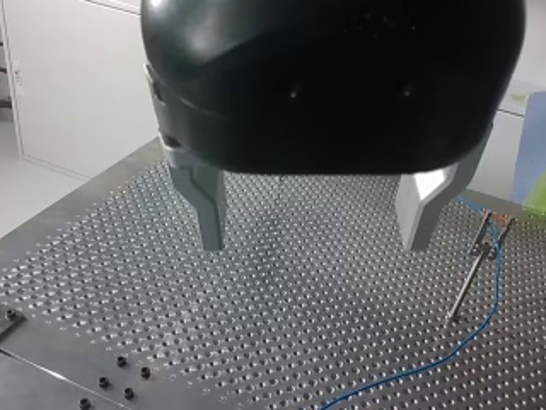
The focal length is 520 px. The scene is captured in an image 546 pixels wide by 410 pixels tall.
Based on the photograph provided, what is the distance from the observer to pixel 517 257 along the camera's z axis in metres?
0.849

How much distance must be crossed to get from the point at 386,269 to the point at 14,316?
49.7cm

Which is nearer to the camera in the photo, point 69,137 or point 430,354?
point 430,354

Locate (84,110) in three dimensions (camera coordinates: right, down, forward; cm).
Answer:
(-66.8, -33.5, 185.4)

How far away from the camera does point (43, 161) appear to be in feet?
6.727

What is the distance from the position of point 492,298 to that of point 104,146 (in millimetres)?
1522

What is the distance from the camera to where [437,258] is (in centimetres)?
81.2

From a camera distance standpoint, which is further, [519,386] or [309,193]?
[309,193]

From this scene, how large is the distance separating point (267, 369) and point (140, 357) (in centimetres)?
14.0

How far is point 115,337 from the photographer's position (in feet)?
1.915

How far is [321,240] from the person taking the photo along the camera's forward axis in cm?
80.6

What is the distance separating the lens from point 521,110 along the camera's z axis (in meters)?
1.378

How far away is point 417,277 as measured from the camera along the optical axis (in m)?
0.762

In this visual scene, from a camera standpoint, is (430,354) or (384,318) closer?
(430,354)

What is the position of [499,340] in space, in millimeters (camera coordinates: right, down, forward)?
(296, 178, 677)

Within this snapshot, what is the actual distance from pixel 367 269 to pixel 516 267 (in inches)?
10.00

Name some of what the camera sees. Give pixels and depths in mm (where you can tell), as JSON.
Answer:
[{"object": "clip post", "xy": [483, 245], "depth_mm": 652}, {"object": "cable", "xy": [418, 369]}]

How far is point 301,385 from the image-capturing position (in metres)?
0.567
